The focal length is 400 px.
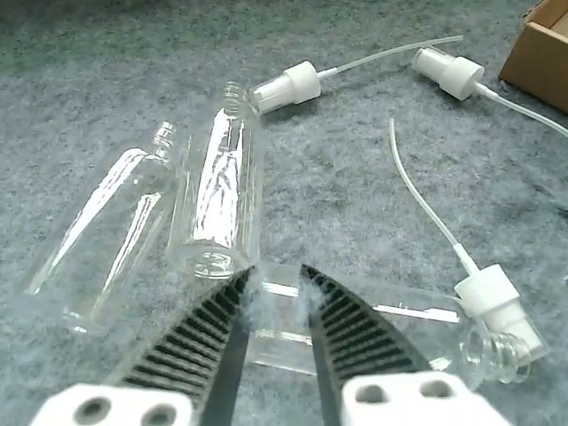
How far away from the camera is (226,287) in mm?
121

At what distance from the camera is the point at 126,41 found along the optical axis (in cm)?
30.2

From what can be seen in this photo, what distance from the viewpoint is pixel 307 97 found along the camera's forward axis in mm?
255

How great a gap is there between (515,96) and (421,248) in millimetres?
137

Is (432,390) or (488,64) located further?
(488,64)

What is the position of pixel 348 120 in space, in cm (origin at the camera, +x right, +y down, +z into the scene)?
(4.1, -6.0, 25.7)

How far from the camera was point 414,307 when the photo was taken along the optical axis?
194 millimetres

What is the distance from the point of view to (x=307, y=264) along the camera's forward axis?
20.7 centimetres

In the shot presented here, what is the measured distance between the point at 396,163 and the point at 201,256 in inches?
4.89

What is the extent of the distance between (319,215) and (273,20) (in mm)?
177

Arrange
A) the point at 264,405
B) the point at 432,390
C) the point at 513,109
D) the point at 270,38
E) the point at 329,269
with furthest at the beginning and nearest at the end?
the point at 270,38 → the point at 513,109 → the point at 329,269 → the point at 264,405 → the point at 432,390

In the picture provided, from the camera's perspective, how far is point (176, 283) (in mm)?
202

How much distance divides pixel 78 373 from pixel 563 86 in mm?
311

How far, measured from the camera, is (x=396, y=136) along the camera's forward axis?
9.81 inches

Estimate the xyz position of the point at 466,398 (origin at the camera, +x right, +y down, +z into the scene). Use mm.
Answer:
(34, 34, 74)

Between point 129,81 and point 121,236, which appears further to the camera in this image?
point 129,81

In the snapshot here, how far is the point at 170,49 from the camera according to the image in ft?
0.972

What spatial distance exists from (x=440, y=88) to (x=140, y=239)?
8.41 inches

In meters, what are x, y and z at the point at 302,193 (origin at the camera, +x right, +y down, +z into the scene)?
(0.010, -0.012, 0.229)

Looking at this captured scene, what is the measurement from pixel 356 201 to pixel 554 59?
0.488 feet

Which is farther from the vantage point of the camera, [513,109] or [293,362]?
[513,109]

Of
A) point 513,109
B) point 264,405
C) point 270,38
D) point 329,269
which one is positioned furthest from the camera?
point 270,38

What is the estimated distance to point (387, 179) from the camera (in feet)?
0.763
